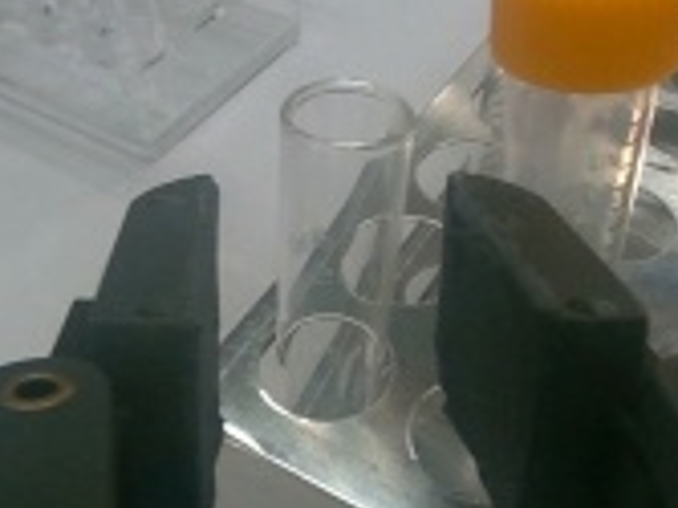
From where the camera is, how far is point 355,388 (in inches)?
4.56

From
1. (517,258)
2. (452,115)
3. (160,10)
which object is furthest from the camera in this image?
(160,10)

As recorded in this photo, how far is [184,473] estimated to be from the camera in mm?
75

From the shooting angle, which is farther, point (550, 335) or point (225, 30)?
point (225, 30)

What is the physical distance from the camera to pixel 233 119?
0.929 feet

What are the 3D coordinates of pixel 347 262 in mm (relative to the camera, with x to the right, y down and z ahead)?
(1, 1, 89)

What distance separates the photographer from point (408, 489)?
4.35 inches

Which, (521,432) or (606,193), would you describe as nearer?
(521,432)

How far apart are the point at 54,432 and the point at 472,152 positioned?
105mm

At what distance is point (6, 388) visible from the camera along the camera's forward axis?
0.226 ft

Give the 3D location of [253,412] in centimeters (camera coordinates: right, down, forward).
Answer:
(-1.2, 2.1, 11.8)

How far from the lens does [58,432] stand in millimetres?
64

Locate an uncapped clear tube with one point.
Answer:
(343, 241)

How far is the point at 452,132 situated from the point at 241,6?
152mm

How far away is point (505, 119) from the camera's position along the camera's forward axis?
0.100 m

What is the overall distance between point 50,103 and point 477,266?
0.234 metres

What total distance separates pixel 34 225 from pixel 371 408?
16.1 cm

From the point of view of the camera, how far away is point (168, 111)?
272 millimetres
